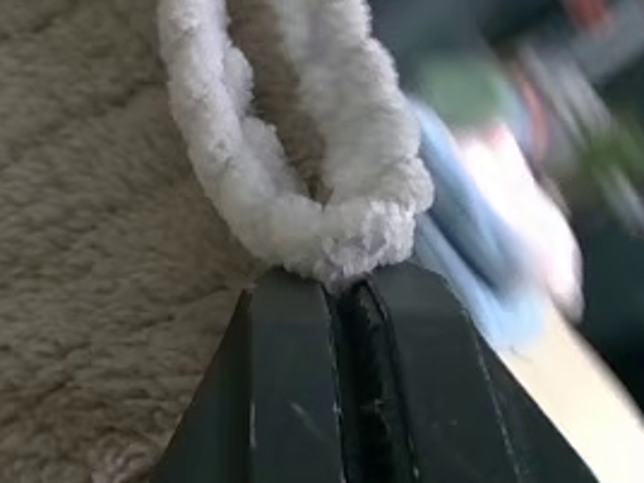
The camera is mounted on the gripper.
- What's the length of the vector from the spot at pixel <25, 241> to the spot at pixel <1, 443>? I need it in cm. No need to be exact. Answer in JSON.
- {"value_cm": 2}
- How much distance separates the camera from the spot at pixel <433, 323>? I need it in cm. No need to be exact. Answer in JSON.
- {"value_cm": 8}
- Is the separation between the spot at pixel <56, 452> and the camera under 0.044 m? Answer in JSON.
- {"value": false}
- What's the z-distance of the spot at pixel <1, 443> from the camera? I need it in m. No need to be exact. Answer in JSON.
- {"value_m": 0.10}
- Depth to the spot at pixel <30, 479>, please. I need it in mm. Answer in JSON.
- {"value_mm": 100}
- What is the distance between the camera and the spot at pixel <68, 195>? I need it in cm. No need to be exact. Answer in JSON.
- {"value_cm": 10}
